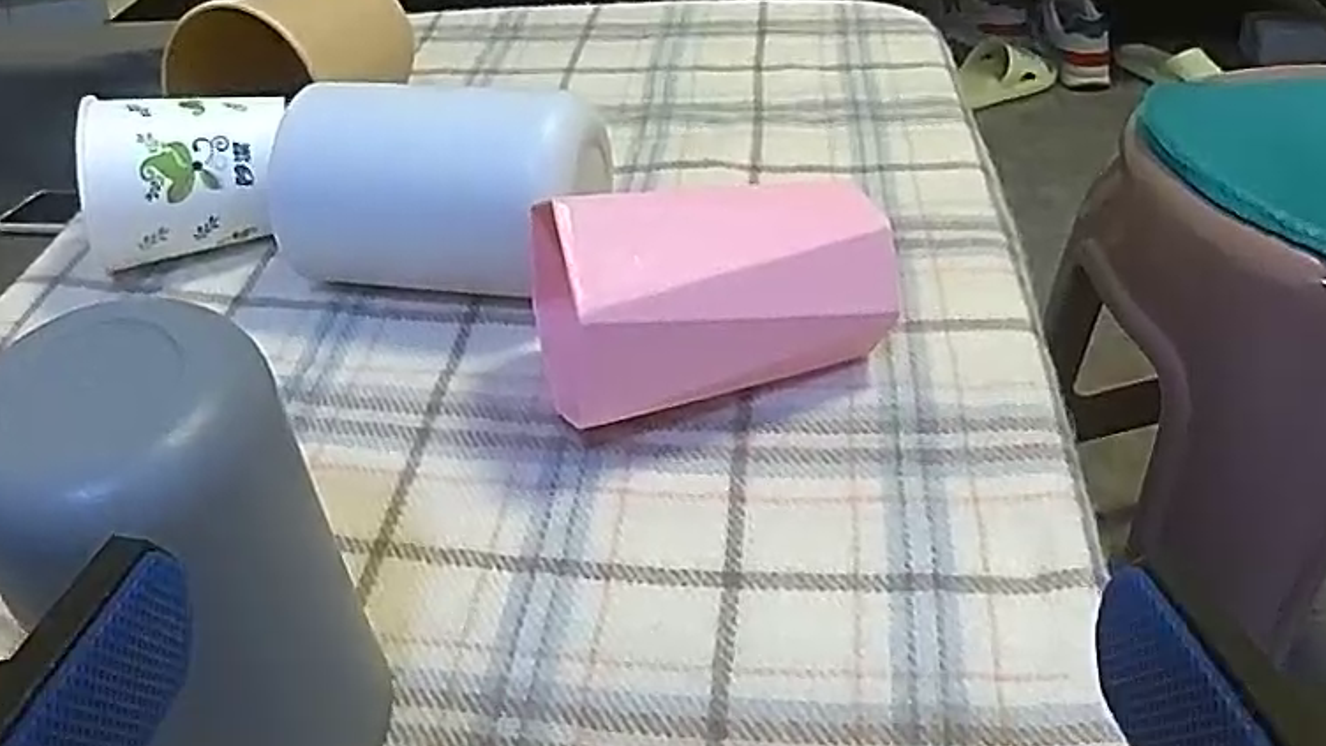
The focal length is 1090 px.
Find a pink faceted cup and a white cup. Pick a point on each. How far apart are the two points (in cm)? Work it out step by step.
Pink faceted cup: pixel (715, 297), depth ≈ 28.3 cm
White cup: pixel (436, 184), depth ≈ 33.6 cm
Gap across the image ≈ 8.9 cm
Depth gap = 33.6 - 28.3 = 5.3 cm
Straight-line distance = sqrt(gap across the image^2 + depth gap^2) = sqrt(8.9^2 + 5.3^2) = 10.4 cm
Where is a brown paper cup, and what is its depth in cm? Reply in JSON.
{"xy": [288, 36], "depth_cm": 40.7}
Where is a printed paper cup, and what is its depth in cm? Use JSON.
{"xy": [175, 175], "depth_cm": 37.3}
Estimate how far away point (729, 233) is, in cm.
29.1
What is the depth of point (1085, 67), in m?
1.586
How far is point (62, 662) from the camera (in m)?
0.080
